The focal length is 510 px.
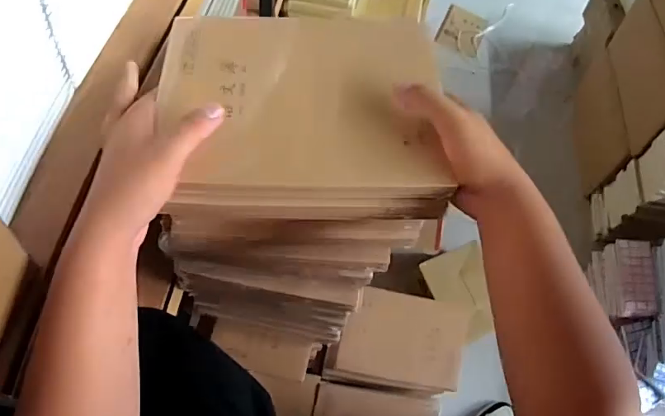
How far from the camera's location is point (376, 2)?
139.5 cm

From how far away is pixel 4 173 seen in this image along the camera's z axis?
0.350 m

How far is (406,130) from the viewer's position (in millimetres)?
429

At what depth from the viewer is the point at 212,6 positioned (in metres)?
0.796

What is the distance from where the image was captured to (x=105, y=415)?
311 mm

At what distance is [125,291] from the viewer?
0.349 metres

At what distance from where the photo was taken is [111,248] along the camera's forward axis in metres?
0.334

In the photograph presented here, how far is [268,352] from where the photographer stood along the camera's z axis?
0.924m

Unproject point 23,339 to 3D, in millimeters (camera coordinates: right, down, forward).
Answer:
(-242, 115, 343)

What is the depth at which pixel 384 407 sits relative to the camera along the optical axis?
96.3 cm
